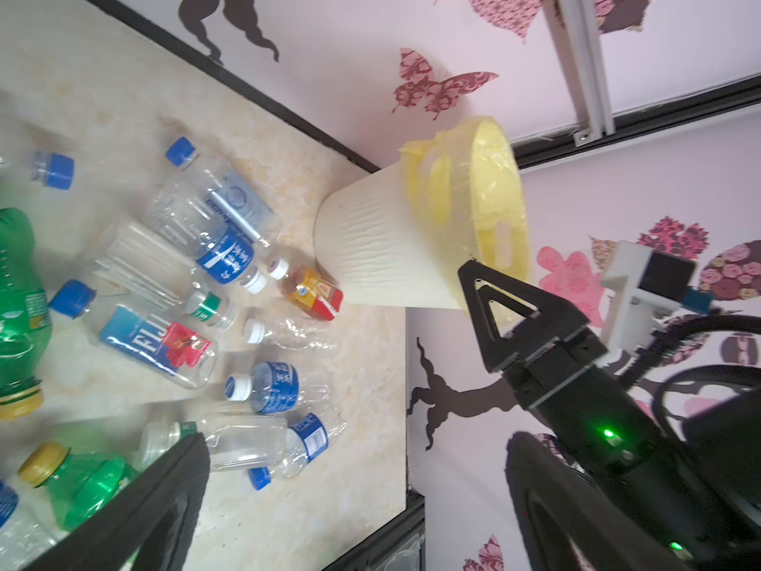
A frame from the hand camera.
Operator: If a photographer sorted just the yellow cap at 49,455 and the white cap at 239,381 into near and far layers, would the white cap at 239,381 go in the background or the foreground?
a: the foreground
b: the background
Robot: b
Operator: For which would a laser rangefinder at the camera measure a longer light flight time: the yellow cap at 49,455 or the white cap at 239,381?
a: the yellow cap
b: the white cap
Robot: b
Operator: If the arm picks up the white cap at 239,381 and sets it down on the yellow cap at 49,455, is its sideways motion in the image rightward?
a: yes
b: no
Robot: b
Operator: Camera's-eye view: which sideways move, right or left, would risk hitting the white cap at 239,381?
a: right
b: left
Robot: b
